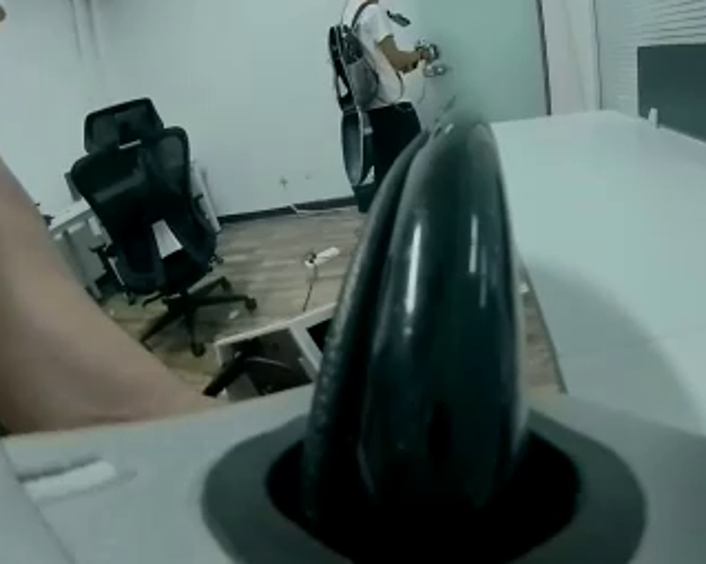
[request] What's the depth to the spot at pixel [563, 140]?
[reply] 29.6 inches
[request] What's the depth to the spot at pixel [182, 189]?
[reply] 59.2 inches
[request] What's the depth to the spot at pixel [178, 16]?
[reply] 89.2 inches
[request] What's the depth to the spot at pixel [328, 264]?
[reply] 84.5 inches
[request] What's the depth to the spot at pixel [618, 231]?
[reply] 14.2 inches
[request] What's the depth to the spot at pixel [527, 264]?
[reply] 14.7 inches
